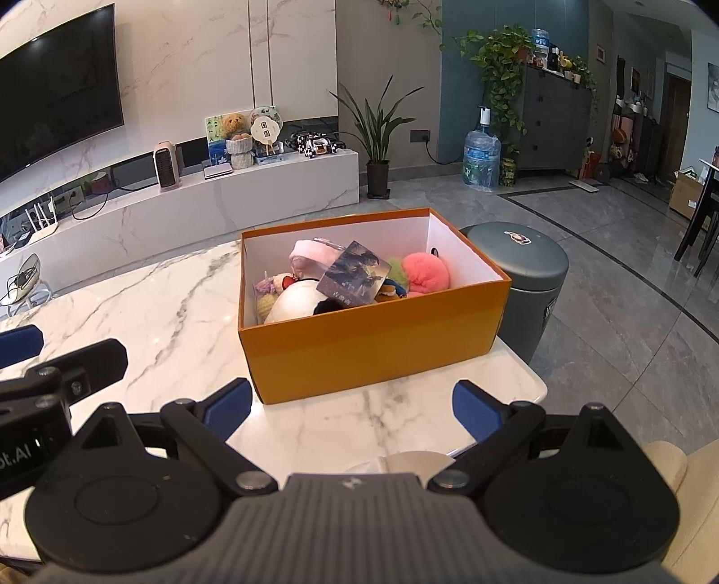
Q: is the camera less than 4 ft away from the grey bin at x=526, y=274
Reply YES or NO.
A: YES
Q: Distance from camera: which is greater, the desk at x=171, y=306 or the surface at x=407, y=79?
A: surface at x=407, y=79
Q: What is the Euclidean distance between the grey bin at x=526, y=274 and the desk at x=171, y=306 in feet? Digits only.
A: 2.1
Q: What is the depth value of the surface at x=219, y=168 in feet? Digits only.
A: 5.1
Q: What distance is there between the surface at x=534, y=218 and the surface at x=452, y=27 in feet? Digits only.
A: 4.7
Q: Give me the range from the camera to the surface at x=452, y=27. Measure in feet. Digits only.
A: 5.4
